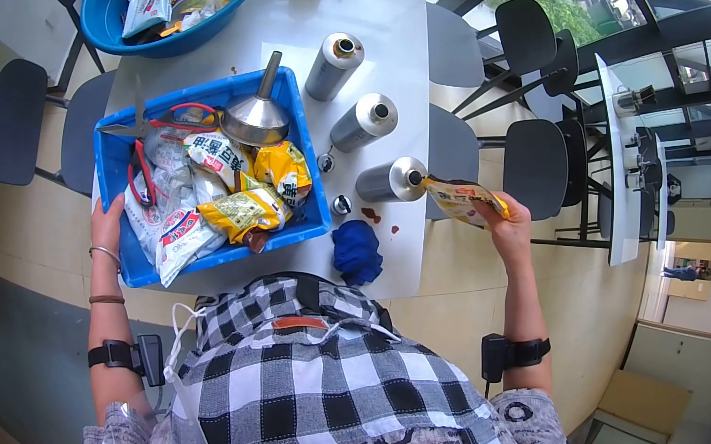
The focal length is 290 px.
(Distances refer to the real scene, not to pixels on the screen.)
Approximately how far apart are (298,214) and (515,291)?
1.192 feet

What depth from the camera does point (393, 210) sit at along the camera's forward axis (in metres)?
0.592

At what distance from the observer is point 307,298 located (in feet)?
1.148

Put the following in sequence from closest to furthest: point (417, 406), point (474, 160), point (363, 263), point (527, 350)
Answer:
1. point (417, 406)
2. point (527, 350)
3. point (363, 263)
4. point (474, 160)

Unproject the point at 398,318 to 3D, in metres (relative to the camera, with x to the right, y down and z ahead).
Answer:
(0.277, 0.635, 1.808)

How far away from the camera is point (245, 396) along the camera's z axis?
15.5 centimetres

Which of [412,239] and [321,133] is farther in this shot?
[412,239]

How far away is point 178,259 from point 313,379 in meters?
0.271

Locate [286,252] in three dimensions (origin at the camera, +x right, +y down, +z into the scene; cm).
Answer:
(-12.4, 5.6, 51.2)

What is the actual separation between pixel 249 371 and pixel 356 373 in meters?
0.082

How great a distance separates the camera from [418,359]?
214mm

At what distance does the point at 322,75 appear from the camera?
42.8 cm

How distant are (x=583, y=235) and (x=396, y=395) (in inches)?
80.67

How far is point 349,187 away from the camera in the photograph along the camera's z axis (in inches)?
21.92

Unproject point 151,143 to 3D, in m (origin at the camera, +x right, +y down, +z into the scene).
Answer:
(-0.333, -0.123, 0.372)

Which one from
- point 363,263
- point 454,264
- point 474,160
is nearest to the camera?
point 363,263

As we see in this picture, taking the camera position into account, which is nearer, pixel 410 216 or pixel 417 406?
pixel 417 406

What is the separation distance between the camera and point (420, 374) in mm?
200

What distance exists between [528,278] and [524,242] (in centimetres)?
5.0

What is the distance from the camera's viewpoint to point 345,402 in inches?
7.37

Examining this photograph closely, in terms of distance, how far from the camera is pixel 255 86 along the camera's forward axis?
0.386m

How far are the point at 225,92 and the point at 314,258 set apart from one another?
0.330m

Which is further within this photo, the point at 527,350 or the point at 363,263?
the point at 363,263
